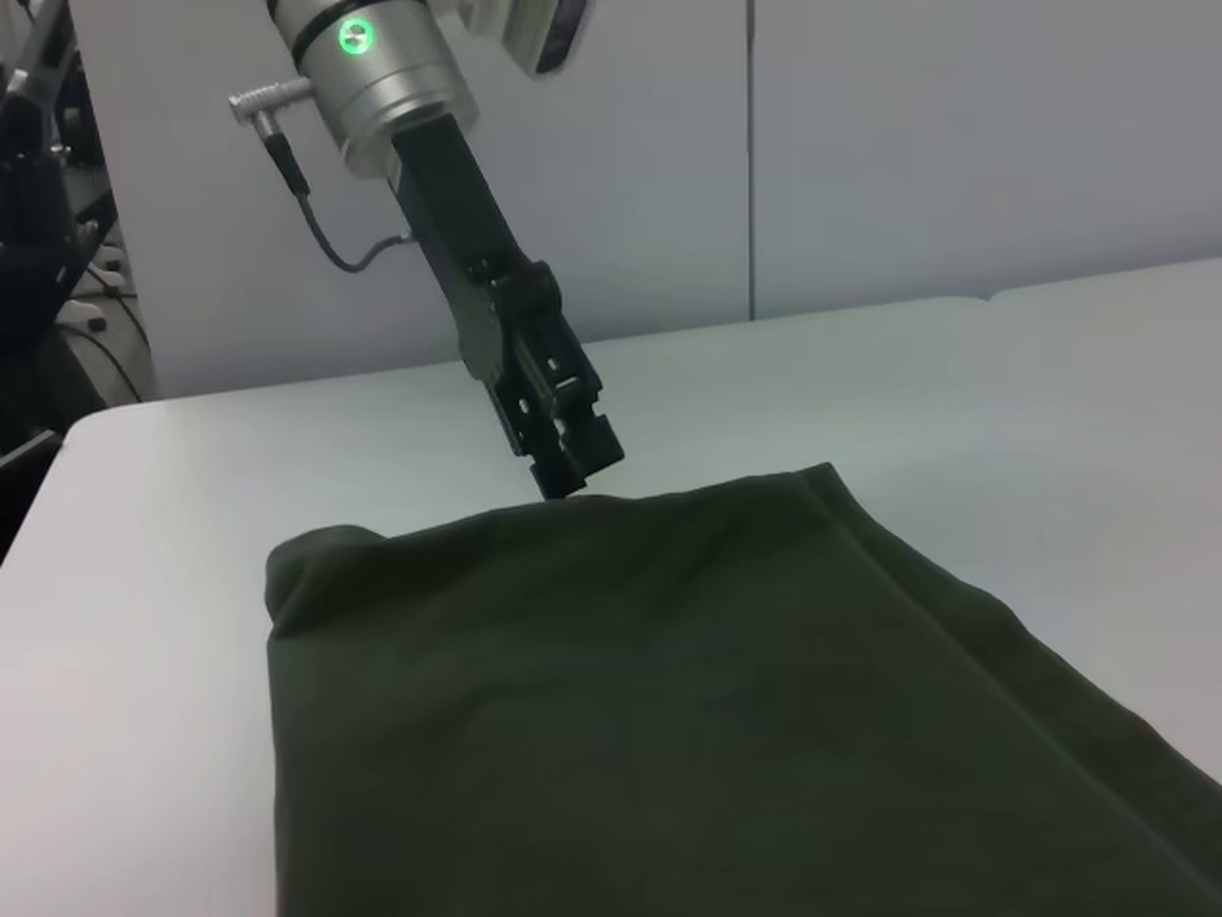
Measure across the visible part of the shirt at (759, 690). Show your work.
Real size ≈ 28.2 cm
Opposite edges: (270, 690), (1100, 690)
Apparent size = 1100 − 270 = 830 px
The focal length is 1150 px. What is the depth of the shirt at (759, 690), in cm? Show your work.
Depth = focal length × real size ÷ apparent size = 1150 × 28.2 ÷ 830 = 39.1 cm
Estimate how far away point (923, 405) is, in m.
0.633
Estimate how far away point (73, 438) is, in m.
0.664
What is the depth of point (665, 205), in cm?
77.8
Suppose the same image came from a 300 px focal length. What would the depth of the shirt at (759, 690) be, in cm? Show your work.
Depth = focal length × real size ÷ apparent size = 300 × 28.2 ÷ 830 = 10.2 cm
